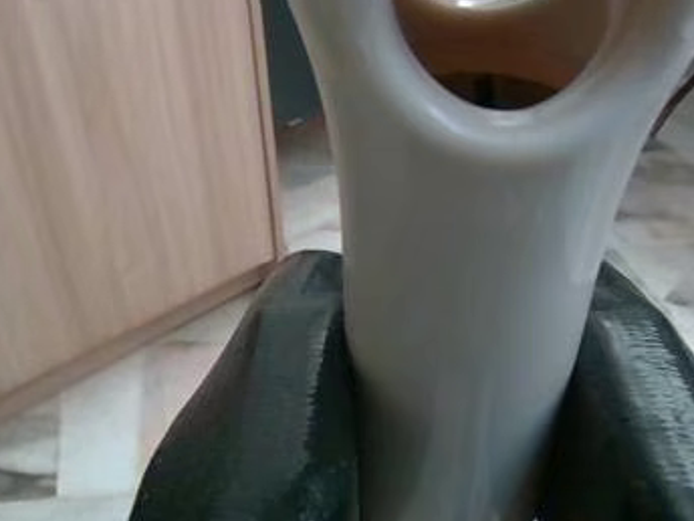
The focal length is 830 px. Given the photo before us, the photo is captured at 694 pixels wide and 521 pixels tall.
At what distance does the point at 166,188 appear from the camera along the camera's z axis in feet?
3.685

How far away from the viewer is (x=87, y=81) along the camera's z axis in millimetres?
983

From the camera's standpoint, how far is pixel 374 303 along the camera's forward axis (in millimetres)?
66

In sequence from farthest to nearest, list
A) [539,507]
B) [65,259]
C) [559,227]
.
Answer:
[65,259], [539,507], [559,227]

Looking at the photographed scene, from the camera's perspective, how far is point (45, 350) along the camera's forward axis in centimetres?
111.2

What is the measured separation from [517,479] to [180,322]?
4.051 feet

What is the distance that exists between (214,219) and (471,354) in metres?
1.154

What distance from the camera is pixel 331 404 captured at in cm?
6.8

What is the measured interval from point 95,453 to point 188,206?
0.352m

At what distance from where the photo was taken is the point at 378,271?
2.54 inches

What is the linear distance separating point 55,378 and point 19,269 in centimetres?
19.6

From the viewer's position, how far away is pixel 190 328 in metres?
1.304

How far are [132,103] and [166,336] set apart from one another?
405 millimetres

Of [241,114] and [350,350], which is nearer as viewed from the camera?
[350,350]

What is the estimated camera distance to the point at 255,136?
117.8 cm

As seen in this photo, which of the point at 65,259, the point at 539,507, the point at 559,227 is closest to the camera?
the point at 559,227

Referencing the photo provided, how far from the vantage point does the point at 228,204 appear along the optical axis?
3.948ft

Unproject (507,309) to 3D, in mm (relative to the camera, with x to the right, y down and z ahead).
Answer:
(12, 4, 62)

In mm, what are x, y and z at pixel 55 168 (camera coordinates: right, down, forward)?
(-355, -113, 1008)

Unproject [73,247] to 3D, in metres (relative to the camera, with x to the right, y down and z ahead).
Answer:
(-0.352, -0.018, 1.070)

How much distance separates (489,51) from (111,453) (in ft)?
3.687

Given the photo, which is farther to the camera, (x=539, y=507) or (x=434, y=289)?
(x=539, y=507)

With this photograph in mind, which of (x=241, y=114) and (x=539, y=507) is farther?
(x=241, y=114)
